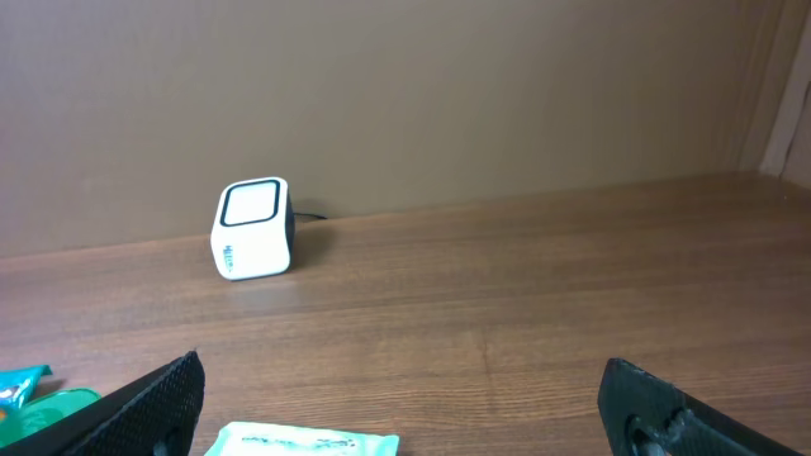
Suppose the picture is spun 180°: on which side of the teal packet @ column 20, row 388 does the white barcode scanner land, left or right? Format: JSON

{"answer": "left"}

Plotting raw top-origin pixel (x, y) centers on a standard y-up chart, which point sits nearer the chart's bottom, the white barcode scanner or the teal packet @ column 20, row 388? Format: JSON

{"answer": "the white barcode scanner"}

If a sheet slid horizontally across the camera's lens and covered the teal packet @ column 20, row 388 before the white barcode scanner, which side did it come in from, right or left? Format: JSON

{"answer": "left"}

